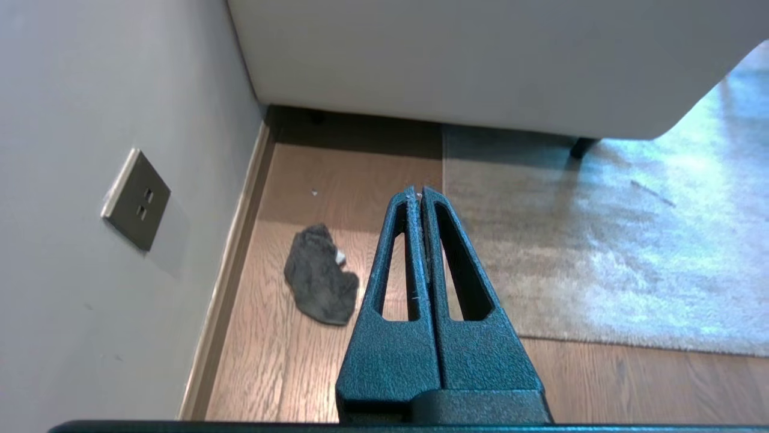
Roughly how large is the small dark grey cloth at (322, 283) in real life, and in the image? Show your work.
True span ≈ 18.7 cm
Edges: (294, 238), (346, 322)
Apparent span = √((346 − 294)² + (322 − 238)²) = 99 px
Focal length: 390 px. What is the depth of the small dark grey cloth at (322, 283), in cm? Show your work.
Distance from the camera = focal length × true span ÷ apparent span = 390 × 18.7 ÷ 99 = 73.7 cm
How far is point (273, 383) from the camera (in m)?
0.681
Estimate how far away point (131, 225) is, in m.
0.411
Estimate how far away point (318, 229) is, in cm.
77.2
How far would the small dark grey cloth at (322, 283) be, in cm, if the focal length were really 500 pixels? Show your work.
Distance from the camera = focal length × true span ÷ apparent span = 500 × 18.7 ÷ 99 = 94.4 cm
